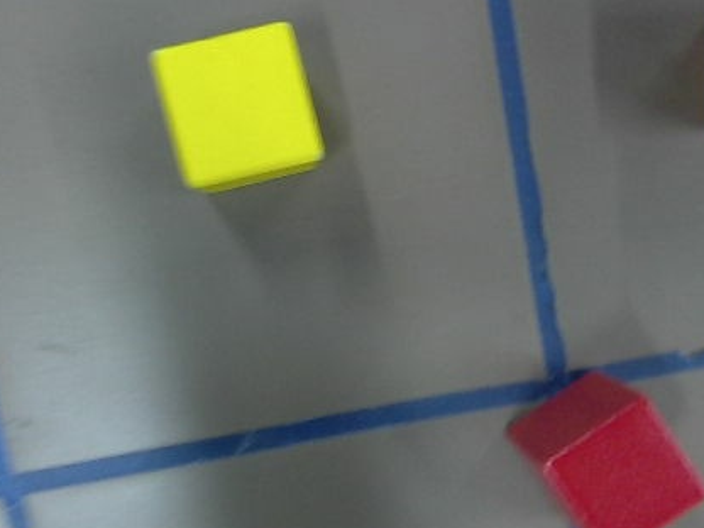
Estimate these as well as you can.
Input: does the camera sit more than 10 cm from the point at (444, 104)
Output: yes
